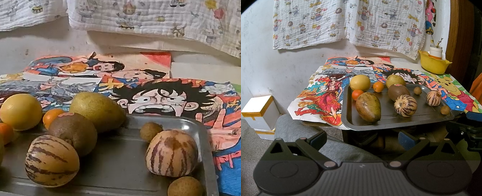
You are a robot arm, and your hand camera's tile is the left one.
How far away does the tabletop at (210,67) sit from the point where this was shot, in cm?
63.3 cm.
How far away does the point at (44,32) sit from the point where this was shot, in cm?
72.7 cm.
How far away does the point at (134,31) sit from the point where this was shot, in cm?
64.3 cm.
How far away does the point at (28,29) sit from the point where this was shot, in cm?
73.2 cm.
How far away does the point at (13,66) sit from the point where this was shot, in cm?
78.8 cm.
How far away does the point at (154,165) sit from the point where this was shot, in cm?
25.2 cm.
